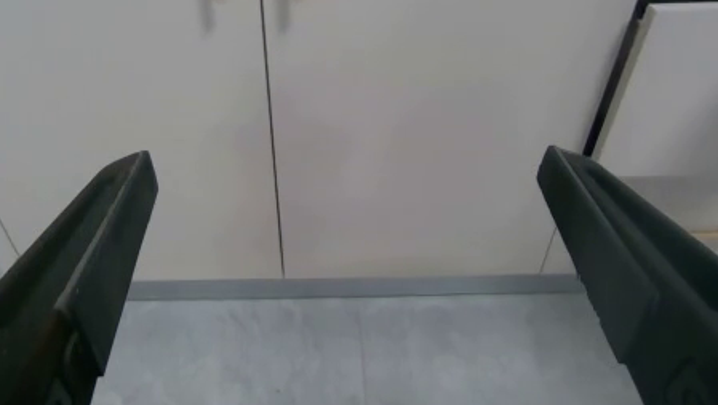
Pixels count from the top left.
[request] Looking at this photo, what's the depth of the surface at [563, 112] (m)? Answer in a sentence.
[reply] The surface at [563, 112] has a depth from the camera of 0.629 metres.
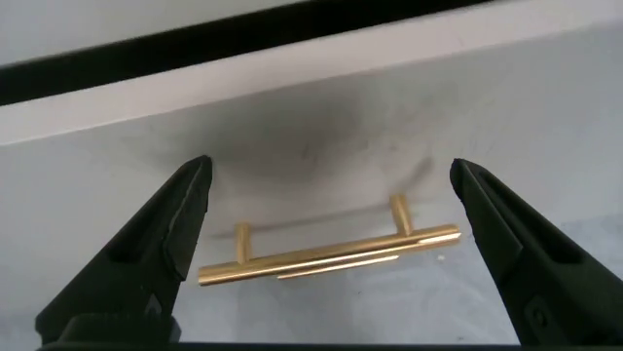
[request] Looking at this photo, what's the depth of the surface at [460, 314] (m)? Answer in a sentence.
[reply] The surface at [460, 314] has a depth from the camera of 0.525 metres.
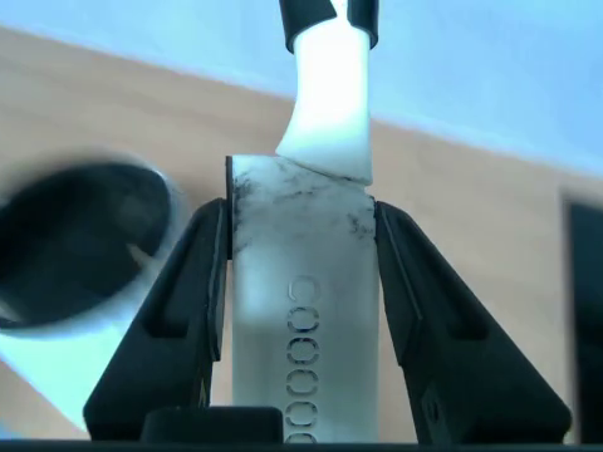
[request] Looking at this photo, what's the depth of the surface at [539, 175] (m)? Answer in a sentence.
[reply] The surface at [539, 175] has a depth from the camera of 0.590 metres.
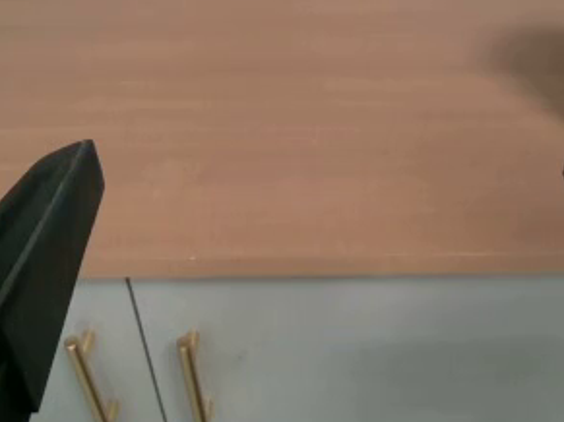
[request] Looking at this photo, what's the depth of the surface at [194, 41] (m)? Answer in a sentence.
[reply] The surface at [194, 41] has a depth from the camera of 0.607 metres.
